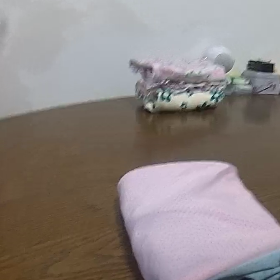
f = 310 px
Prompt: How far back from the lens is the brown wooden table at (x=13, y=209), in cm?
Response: 29.6 cm

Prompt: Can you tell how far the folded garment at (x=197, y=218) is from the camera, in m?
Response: 0.178 m

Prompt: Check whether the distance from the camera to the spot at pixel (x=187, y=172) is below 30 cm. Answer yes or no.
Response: yes

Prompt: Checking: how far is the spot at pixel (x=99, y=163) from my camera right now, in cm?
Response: 38.9 cm

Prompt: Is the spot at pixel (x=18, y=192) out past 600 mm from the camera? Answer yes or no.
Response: no

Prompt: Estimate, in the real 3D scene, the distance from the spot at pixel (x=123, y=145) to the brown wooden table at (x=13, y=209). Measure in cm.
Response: 19.5 cm

